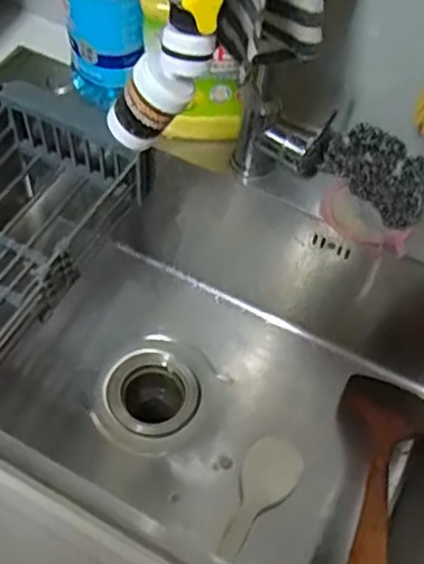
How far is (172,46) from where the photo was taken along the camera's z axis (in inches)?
16.93

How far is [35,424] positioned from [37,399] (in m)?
0.033

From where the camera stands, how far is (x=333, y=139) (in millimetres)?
715

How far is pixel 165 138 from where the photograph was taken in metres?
0.719

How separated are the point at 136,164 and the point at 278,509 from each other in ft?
1.351

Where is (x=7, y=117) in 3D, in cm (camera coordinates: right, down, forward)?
(-25.0, -19.9, 80.2)

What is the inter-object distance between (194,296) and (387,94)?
0.325 m

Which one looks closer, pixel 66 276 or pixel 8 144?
pixel 66 276

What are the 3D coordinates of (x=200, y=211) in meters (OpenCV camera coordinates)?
(-0.016, -0.086, 0.825)

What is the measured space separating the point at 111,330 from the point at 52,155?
24.1 cm

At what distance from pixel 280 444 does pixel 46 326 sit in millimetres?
373

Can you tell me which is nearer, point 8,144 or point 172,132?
point 172,132

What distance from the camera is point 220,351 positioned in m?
0.837

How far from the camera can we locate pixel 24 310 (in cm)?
67.5

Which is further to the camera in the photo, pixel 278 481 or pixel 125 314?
pixel 125 314

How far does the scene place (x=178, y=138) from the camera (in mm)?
721

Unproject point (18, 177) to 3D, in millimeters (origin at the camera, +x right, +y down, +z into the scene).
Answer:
(-240, -128, 808)

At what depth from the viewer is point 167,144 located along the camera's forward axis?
0.724 m

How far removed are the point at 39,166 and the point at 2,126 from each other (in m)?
0.063

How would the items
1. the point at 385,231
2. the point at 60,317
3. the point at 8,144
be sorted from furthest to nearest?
the point at 60,317 → the point at 8,144 → the point at 385,231

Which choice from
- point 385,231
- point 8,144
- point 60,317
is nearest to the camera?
point 385,231

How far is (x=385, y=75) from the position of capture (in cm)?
70.3

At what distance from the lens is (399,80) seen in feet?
2.301
